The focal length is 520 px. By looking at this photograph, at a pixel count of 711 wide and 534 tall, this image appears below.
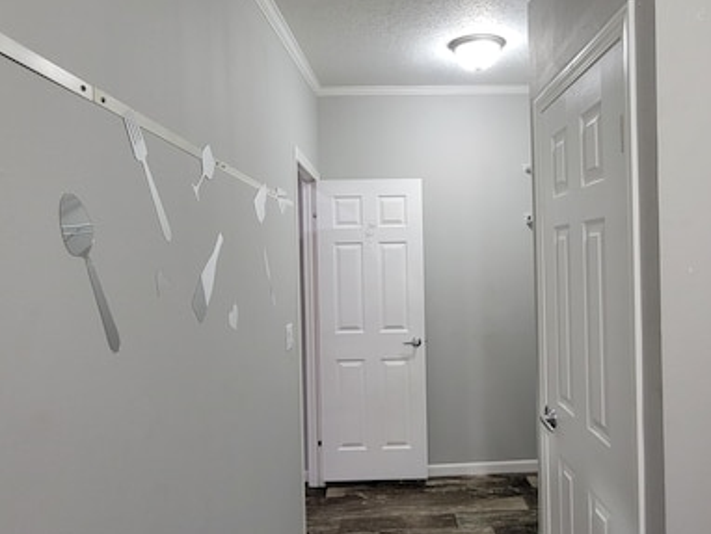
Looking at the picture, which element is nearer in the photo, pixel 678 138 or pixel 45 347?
pixel 45 347

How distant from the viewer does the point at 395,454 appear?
3.37 m

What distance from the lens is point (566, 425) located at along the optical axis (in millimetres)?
1688

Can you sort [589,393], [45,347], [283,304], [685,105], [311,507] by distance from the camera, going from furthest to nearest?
[311,507] → [283,304] → [589,393] → [685,105] → [45,347]

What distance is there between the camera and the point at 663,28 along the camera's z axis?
1065 mm

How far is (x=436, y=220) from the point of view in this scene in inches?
136

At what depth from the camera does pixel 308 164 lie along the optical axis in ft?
9.89

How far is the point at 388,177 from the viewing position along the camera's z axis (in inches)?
135

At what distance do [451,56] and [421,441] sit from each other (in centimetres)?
235

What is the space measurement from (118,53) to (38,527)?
0.81 m

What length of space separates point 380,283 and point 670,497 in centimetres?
240

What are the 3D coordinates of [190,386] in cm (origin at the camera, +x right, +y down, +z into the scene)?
(-39, 29, 132)

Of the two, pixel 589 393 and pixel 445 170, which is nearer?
pixel 589 393

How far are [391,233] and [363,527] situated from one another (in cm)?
172

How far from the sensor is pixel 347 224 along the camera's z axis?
3.39 meters

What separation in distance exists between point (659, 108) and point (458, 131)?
240cm

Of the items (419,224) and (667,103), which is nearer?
(667,103)

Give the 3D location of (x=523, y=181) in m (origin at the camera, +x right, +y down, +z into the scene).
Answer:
(1.15, -0.58, 3.40)

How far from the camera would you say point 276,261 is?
7.41 ft

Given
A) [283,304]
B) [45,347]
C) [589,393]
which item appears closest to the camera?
[45,347]

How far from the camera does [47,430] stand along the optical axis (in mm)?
821

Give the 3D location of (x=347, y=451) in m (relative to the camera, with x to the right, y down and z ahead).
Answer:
(-0.03, 1.19, 3.41)

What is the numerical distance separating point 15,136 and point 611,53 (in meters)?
1.28
